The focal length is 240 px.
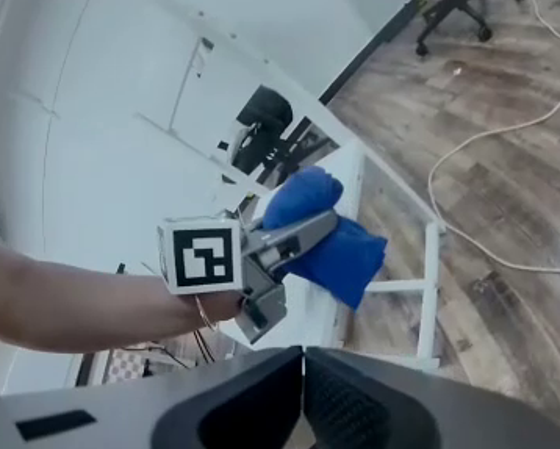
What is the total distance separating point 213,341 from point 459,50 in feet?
7.849

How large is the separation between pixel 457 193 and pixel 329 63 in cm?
163.3

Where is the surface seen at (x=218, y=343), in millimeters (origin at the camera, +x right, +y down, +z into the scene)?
(-460, 853, 1591)

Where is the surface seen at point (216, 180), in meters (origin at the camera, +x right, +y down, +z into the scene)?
(-0.620, -0.426, 2.274)

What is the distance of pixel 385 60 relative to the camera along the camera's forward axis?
1.366 m

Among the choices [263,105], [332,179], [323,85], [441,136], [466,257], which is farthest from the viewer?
[323,85]

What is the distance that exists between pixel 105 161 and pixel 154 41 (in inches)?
46.99

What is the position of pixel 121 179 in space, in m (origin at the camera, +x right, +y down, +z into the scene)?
(-1.595, -0.453, 2.160)

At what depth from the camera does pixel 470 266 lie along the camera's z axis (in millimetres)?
489

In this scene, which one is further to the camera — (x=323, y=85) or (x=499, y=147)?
(x=323, y=85)

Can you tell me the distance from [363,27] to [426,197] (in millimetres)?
1697

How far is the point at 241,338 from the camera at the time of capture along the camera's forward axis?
0.455m

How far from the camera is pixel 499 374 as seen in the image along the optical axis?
32.3 centimetres

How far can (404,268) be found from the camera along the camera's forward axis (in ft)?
2.187

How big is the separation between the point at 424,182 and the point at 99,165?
8.766ft

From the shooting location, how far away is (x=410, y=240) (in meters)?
0.691

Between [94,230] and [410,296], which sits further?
[94,230]

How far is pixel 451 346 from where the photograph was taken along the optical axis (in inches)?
17.57

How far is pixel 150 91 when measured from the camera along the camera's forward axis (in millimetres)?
1712

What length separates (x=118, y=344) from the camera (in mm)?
214

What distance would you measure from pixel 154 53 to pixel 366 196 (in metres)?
1.916

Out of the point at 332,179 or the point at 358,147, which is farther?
the point at 358,147

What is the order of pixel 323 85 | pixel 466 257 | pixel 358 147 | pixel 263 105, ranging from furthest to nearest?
pixel 323 85 > pixel 263 105 > pixel 466 257 > pixel 358 147
